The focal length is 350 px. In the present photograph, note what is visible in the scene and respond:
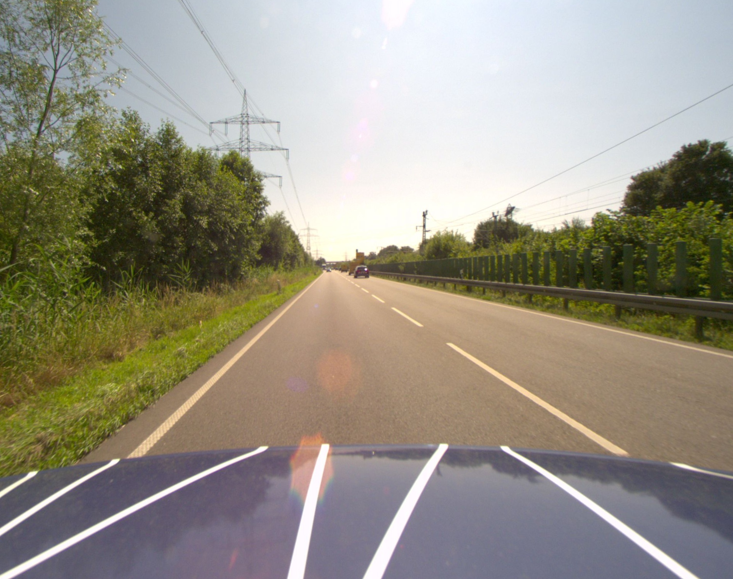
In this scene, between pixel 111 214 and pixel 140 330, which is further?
pixel 111 214

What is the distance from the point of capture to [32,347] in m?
4.91

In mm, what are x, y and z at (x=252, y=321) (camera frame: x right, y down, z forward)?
(-3500, 955, 10307)

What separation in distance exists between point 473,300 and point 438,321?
606 cm

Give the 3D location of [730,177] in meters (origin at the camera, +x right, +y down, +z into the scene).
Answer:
(39.24, -12.35, 42.63)

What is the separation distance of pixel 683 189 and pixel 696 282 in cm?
4221

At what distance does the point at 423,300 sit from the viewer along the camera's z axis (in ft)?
53.4

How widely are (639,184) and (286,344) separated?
178 ft

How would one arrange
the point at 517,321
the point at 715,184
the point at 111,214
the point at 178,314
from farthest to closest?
the point at 715,184 > the point at 111,214 > the point at 517,321 > the point at 178,314

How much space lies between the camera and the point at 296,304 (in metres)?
15.9

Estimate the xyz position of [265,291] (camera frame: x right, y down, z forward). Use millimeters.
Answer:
(-6220, 134, 20575)

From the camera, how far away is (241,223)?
1871 cm

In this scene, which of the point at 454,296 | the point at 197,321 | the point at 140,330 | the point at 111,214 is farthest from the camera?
the point at 454,296

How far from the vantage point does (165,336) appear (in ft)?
25.7

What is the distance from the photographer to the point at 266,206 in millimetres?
21859

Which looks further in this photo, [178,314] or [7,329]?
[178,314]

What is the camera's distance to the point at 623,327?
29.8 feet

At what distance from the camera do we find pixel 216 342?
23.4 ft

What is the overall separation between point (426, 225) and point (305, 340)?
58.4m

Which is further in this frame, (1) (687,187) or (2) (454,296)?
(1) (687,187)

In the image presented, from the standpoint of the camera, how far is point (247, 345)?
7436 millimetres

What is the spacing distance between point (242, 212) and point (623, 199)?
164 ft

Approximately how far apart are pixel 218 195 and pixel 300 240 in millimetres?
46266
